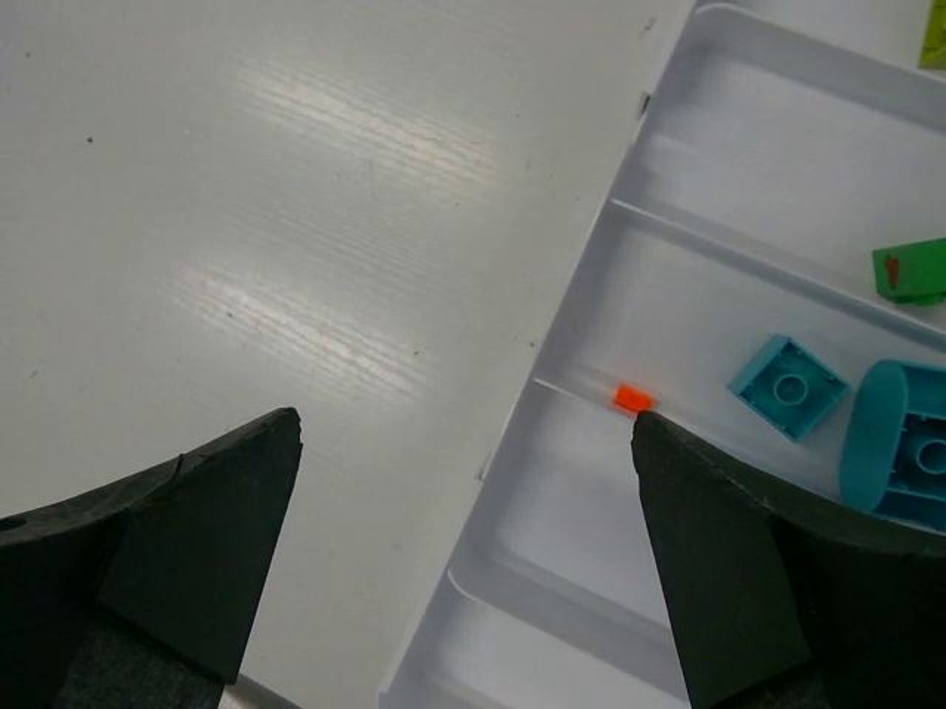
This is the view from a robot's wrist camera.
(1) Which side of centre would the small green lego @ [911, 269] appear on in a copy of this photo wrongly mirrored left-to-right twice, right or left?
Solution: right
(2) Turning the photo 90 degrees so its left edge becomes the bottom, would the small green lego @ [911, 269] be below or above the gripper?
Solution: above
